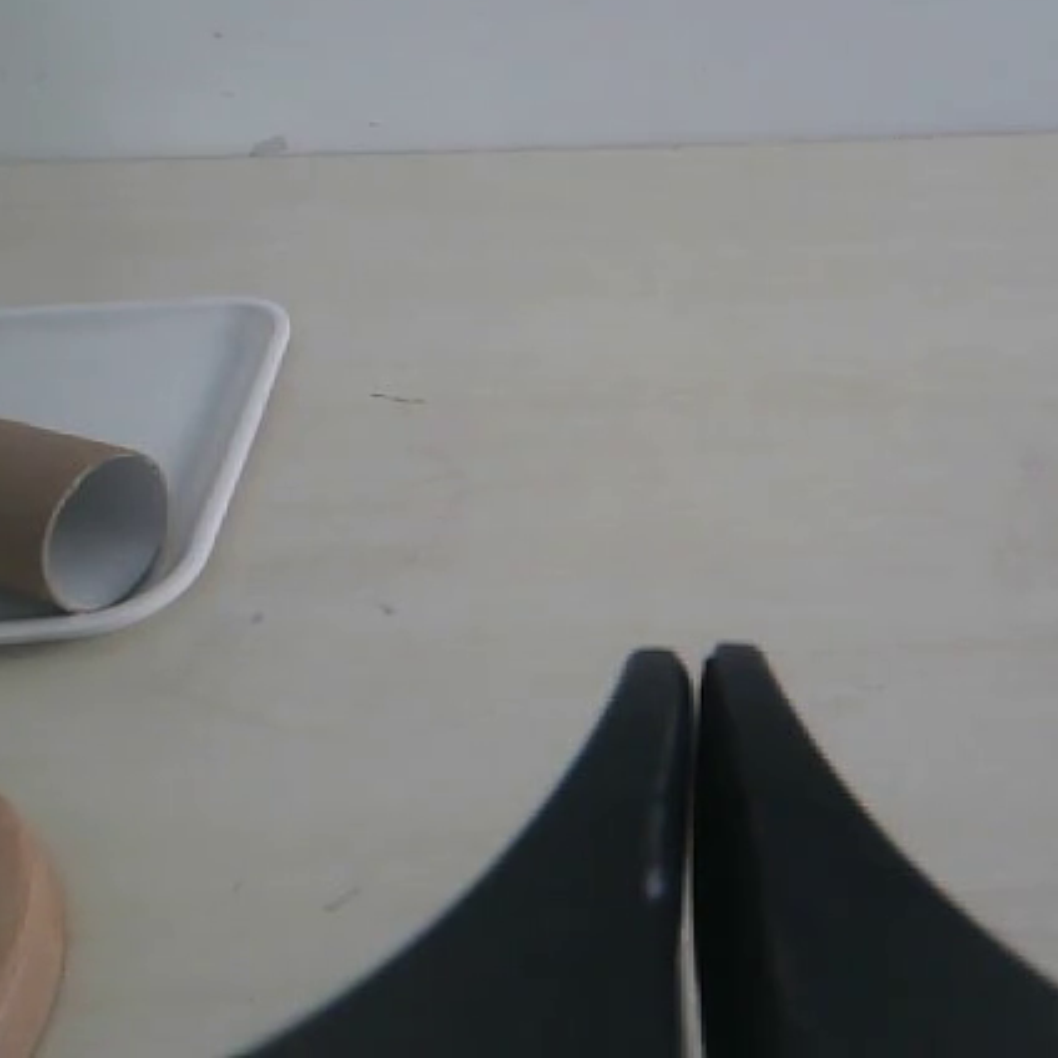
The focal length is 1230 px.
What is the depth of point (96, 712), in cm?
35.1
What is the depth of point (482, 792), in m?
0.32
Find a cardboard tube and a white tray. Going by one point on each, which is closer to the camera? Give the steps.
Cardboard tube: at (23, 515), depth: about 35.8 cm
White tray: at (213, 348), depth: about 50.4 cm
Compare the depths: 35.8 < 50.4
Answer: cardboard tube
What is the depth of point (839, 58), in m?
0.64
